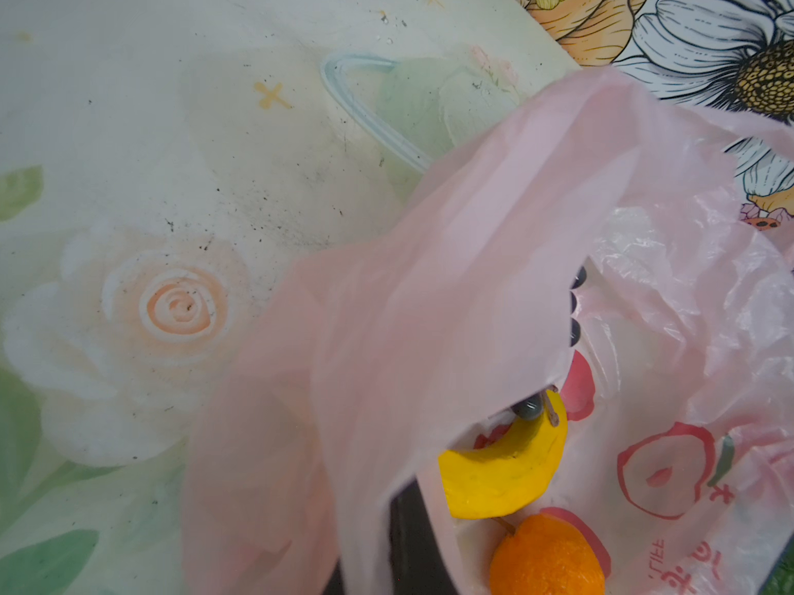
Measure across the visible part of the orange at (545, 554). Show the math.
Real size ~ 4.8 cm
Endpoints: (493, 554), (594, 554)
Size in the image = 594 - 493 = 101 px
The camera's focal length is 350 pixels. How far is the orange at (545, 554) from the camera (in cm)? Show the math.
Distance = focal length * real size / size in the image = 350 * 4.8 / 101 = 16.6 cm
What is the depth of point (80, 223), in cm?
15.3
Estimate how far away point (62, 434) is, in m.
0.131
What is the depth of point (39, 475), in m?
0.126
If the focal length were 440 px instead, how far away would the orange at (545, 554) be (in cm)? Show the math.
Distance = focal length * real size / size in the image = 440 * 4.8 / 101 = 20.9 cm
